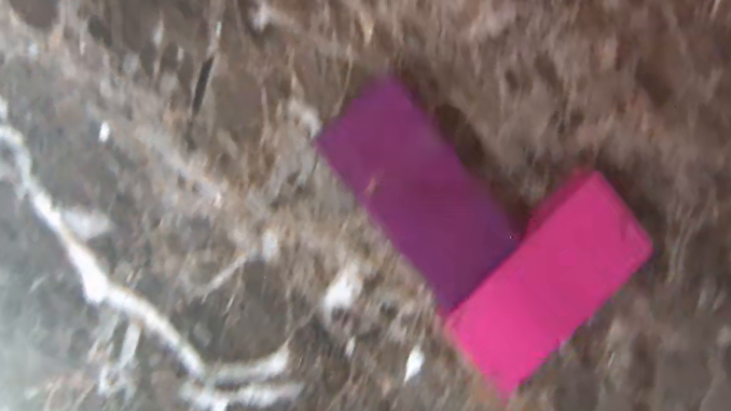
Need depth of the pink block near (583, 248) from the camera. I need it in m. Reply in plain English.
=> The pink block near (583, 248) lies at roughly 0.210 m from the camera.
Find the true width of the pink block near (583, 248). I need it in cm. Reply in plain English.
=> The real width of the pink block near (583, 248) is roughly 2.9 cm.
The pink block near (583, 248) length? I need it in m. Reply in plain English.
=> End to end, the pink block near (583, 248) spans about 0.061 m.
